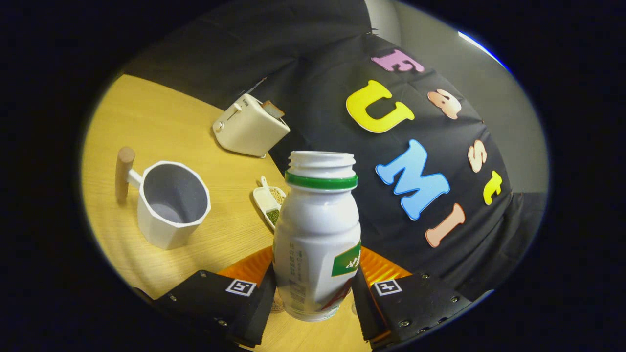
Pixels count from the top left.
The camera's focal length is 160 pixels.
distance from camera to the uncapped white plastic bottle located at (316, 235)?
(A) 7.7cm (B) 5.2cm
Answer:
A
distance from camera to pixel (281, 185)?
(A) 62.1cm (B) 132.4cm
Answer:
A
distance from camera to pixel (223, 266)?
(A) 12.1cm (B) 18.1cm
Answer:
B
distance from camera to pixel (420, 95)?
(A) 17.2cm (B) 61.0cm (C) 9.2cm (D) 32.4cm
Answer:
B
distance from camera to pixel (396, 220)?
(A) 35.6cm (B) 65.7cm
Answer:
B
